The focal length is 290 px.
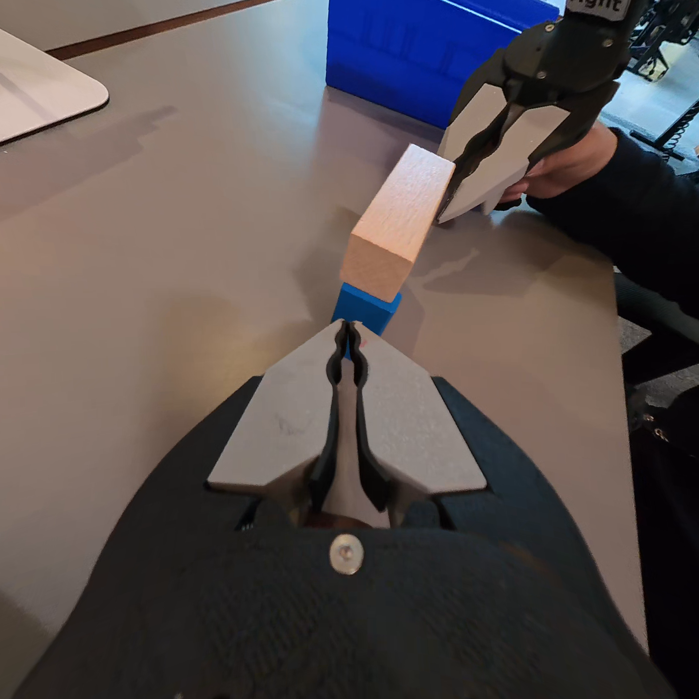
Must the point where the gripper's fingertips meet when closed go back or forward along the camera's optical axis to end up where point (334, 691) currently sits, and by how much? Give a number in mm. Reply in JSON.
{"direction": "back", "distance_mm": 116}

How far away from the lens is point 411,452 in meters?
0.072

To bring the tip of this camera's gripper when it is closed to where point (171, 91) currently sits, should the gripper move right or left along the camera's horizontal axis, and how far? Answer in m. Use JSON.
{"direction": "left", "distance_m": 0.178}

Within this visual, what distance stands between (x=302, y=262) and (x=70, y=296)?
14.5 cm

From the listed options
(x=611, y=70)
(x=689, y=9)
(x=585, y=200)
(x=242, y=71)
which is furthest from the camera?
(x=689, y=9)

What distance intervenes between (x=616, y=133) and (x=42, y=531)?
0.474 m

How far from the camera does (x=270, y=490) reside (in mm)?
64

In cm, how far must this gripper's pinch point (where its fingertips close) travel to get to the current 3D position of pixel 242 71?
38.4

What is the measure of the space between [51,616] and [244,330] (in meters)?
0.147

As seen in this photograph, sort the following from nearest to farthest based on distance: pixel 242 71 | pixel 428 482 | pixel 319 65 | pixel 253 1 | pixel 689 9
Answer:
pixel 428 482 < pixel 242 71 < pixel 319 65 < pixel 253 1 < pixel 689 9

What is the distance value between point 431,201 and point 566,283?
0.732ft

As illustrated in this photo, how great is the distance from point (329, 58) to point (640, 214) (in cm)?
37.8

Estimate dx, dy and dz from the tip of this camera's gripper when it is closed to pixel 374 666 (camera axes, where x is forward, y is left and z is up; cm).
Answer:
(-11.4, -0.4, -5.6)

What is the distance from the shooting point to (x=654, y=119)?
3.073 metres

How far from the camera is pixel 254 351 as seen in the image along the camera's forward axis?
18.4 centimetres

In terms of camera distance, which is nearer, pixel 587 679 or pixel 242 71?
pixel 587 679

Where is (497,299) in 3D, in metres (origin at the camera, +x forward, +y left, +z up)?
(0.256, -0.129, 0.044)

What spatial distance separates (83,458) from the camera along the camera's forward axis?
5.50 inches

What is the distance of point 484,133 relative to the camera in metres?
0.206

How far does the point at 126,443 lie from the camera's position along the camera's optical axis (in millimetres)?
147

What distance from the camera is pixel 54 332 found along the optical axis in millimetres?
164

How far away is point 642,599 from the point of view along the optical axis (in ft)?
0.540

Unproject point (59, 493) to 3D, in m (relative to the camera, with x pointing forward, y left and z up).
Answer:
(0.132, 0.130, -0.065)

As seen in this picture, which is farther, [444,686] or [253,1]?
[253,1]

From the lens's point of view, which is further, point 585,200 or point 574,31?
point 585,200

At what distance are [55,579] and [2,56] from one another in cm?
41.8

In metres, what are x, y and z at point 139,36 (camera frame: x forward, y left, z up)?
(0.329, 0.236, 0.351)
